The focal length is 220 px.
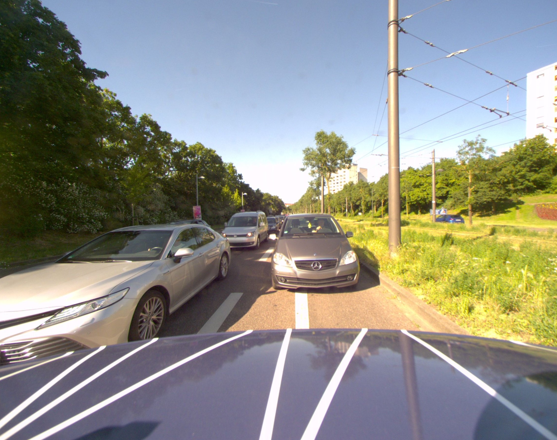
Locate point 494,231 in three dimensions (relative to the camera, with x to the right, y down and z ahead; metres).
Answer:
(13.95, 0.75, 13.66)

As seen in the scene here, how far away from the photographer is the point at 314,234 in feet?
19.5

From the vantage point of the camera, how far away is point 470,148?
18.3 m

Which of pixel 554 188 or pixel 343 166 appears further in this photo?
pixel 554 188

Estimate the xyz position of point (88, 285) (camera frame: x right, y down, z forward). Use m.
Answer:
(-2.27, 0.78, 2.81)

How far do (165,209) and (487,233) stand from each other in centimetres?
2901

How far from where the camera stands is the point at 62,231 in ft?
48.7

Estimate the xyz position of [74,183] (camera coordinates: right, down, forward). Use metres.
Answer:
(-14.84, -2.71, 17.08)

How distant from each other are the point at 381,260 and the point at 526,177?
4552 cm

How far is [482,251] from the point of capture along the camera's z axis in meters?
6.70

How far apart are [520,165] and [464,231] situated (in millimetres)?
32048

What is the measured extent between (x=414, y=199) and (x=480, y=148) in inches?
1263

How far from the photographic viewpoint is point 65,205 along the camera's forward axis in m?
15.5

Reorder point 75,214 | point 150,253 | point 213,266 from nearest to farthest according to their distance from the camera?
point 150,253, point 213,266, point 75,214

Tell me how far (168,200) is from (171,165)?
4.30 meters

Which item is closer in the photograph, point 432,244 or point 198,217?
point 432,244

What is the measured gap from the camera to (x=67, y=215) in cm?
1470

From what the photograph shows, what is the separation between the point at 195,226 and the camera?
11469mm

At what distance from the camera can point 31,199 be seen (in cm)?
1407

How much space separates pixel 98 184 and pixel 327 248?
22.8 metres

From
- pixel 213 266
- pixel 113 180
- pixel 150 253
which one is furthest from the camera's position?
pixel 113 180

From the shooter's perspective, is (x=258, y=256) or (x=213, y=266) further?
(x=258, y=256)

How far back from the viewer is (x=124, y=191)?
2172cm
